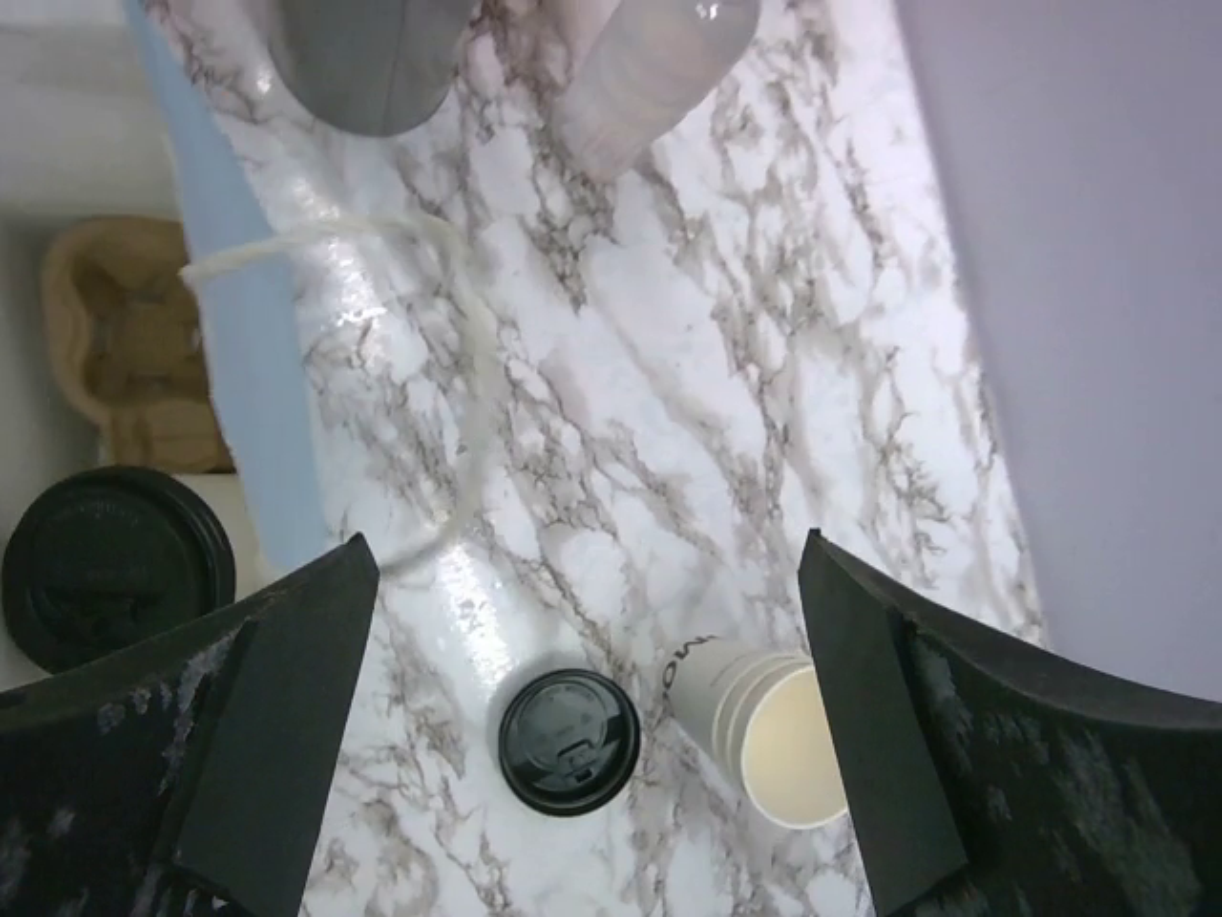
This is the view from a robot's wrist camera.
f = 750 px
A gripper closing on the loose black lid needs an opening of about 9.2 cm.
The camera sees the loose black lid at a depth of 48.9 cm.
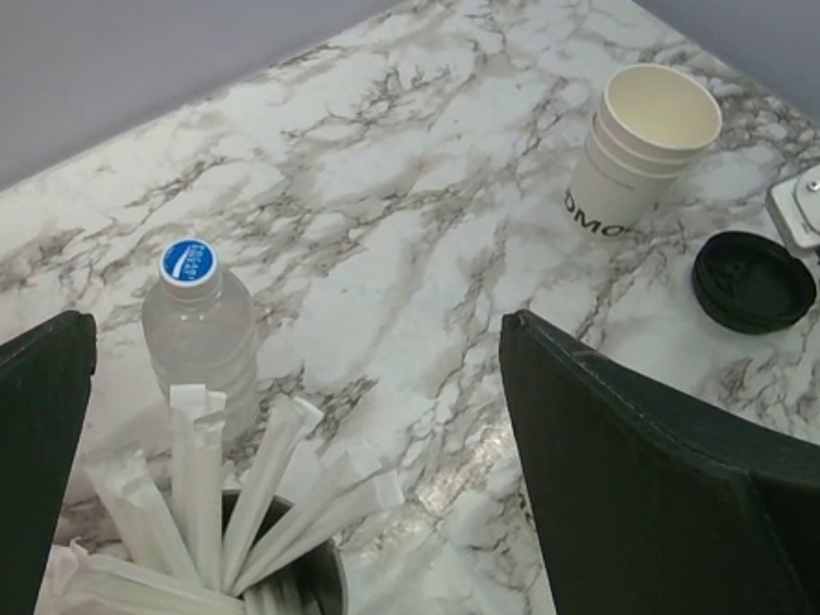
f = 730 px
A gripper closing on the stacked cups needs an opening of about 8.1 cm.
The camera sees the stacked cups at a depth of 52.6 cm.
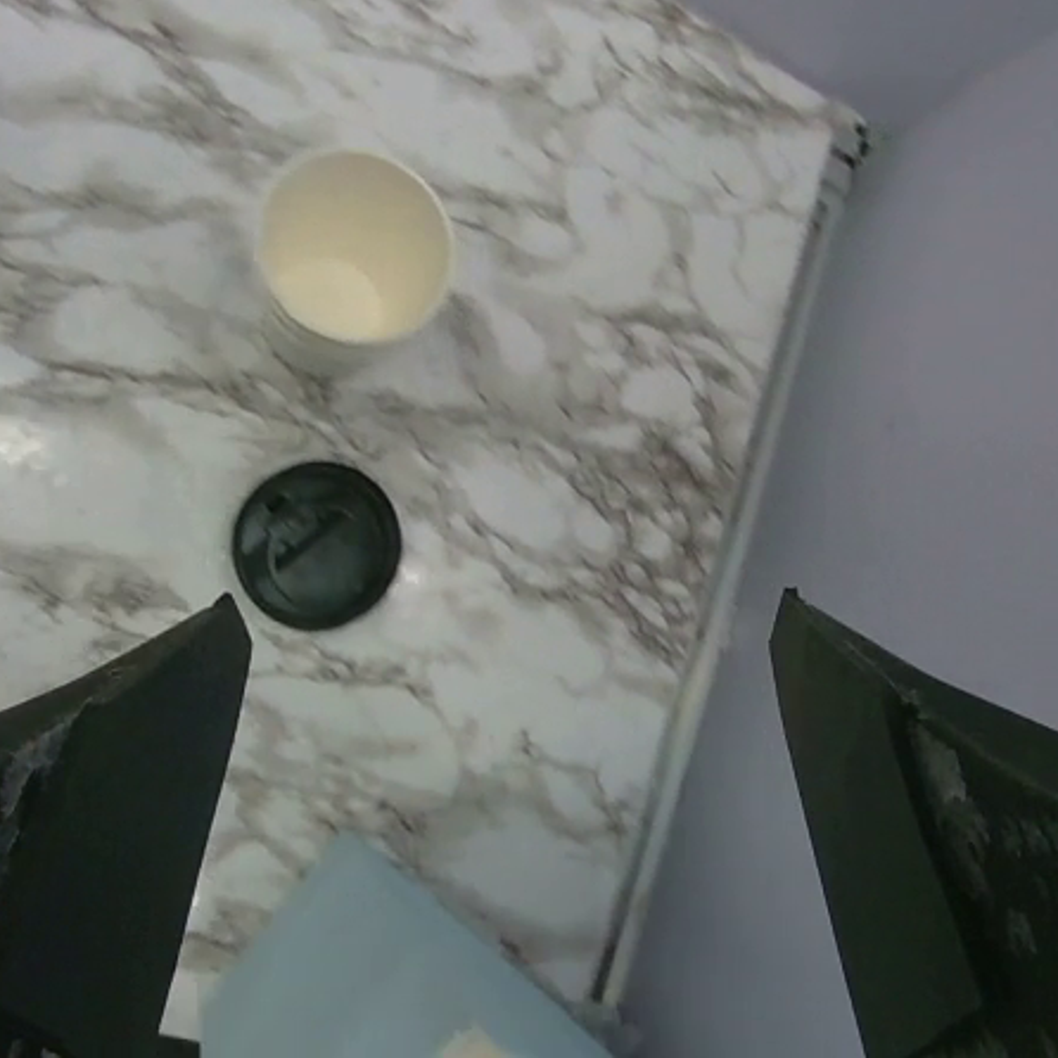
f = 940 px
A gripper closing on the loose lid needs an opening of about 9.1 cm.
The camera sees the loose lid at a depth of 51.3 cm.
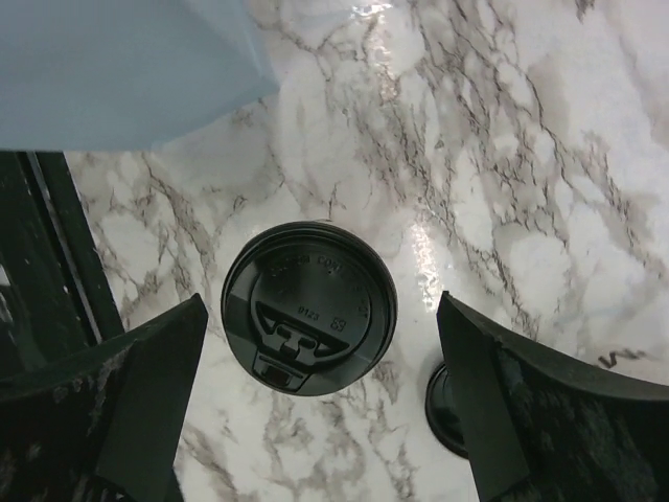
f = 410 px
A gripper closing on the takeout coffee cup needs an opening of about 8.6 cm.
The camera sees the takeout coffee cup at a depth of 19.8 cm.
